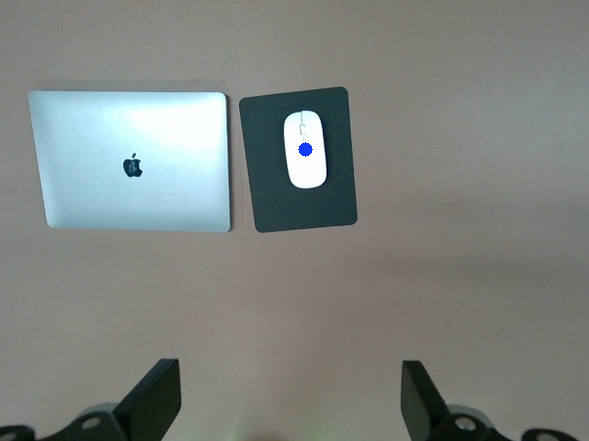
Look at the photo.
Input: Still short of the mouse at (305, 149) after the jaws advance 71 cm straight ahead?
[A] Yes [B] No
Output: B
